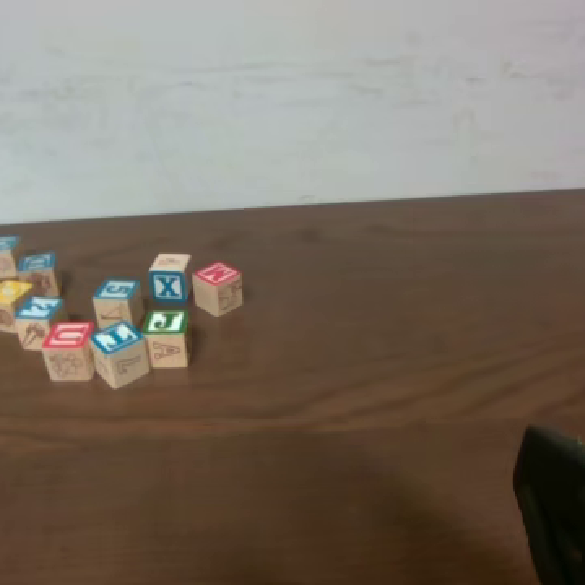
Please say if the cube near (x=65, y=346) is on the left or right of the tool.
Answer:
Left for the cube near (x=65, y=346).
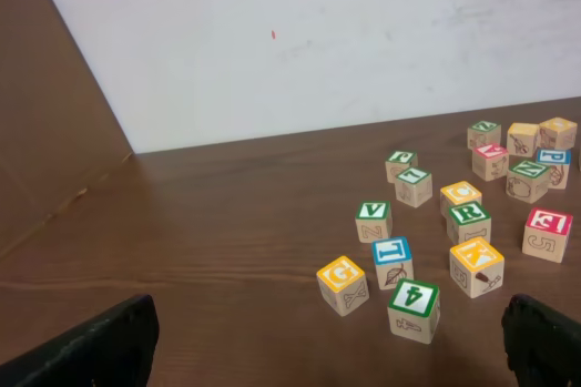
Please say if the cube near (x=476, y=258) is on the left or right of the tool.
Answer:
Right for the cube near (x=476, y=258).
